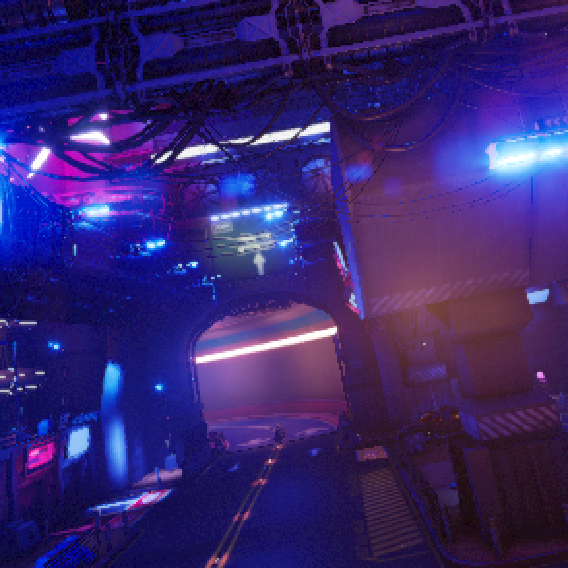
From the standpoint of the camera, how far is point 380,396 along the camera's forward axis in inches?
1941

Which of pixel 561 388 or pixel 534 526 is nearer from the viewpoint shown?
pixel 534 526

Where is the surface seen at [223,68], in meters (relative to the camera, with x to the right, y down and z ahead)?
(-1.58, -5.77, 15.82)

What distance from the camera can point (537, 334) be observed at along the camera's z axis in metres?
50.1

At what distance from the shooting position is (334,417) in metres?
62.9

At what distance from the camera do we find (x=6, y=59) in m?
16.9

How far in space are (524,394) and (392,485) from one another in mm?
11876

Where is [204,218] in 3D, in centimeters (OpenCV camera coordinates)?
(-650, -580, 5166)

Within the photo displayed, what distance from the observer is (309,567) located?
22532 mm

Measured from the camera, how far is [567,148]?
357 centimetres

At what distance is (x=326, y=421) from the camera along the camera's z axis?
62285 mm

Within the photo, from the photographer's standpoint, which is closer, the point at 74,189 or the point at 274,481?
the point at 274,481

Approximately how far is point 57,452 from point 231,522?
13.0m

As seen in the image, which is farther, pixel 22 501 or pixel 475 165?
pixel 22 501

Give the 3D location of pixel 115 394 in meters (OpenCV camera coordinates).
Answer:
(-11.49, 7.14, 45.16)

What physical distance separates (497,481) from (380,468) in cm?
1578

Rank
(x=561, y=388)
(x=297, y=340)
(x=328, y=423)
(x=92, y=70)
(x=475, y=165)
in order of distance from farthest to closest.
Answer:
(x=297, y=340)
(x=328, y=423)
(x=561, y=388)
(x=475, y=165)
(x=92, y=70)

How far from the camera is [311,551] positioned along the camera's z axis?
24106mm

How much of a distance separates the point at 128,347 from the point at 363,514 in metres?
25.6

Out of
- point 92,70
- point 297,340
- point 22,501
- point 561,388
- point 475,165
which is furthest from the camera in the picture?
point 297,340

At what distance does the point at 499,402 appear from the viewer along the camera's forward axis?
2142 cm

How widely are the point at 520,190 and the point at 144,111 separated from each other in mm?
11680

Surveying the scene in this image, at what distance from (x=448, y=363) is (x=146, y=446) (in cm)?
2412
